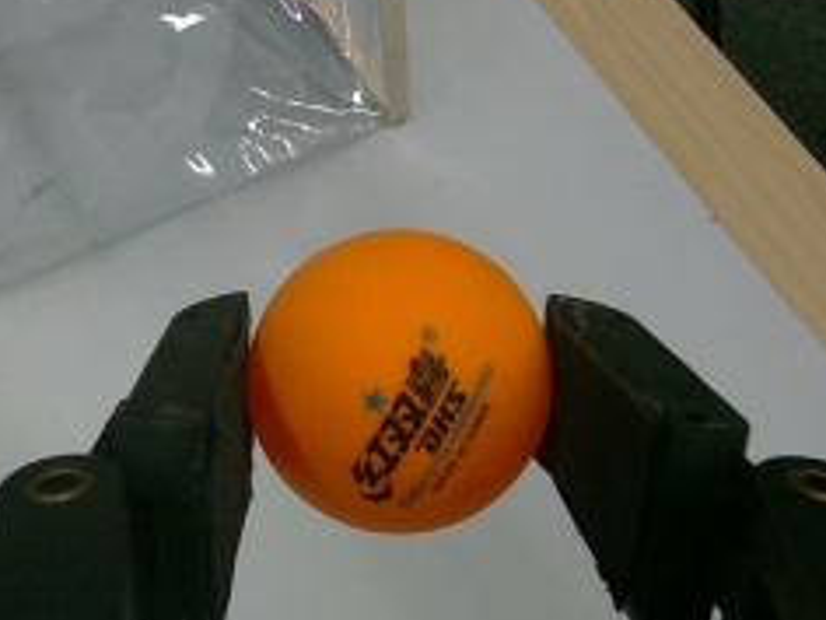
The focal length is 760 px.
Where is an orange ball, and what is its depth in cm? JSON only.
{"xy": [400, 369], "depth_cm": 7.7}
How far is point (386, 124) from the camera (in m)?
0.35
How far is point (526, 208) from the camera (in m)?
0.34
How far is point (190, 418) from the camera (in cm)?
7.0
